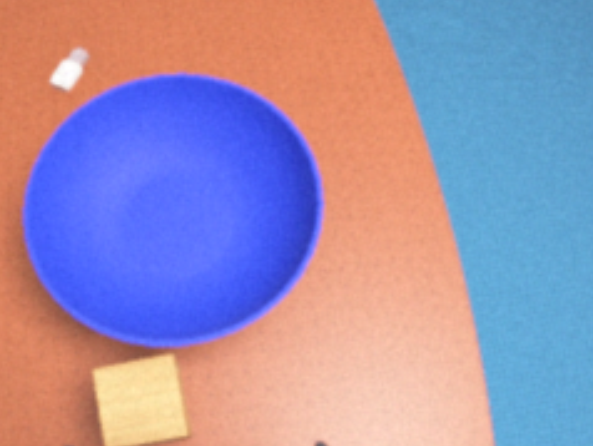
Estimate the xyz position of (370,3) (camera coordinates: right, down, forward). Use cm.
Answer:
(6.9, -18.7, 46.5)

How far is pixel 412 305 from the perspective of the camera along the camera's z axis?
0.362 meters

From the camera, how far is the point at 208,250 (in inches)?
14.08

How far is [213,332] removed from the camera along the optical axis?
0.973ft

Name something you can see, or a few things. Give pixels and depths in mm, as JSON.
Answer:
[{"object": "block", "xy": [143, 404], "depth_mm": 277}, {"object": "plug", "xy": [71, 71], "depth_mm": 396}, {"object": "bowl", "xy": [173, 210], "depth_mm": 366}]

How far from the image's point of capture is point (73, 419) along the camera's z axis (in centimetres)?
30.9

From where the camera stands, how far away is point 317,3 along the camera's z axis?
45.9 cm

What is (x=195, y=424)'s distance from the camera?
1.041ft

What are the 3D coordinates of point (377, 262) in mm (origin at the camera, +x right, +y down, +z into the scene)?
(53, 25, 371)

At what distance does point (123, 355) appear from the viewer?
329mm

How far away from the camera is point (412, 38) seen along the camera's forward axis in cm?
144.1
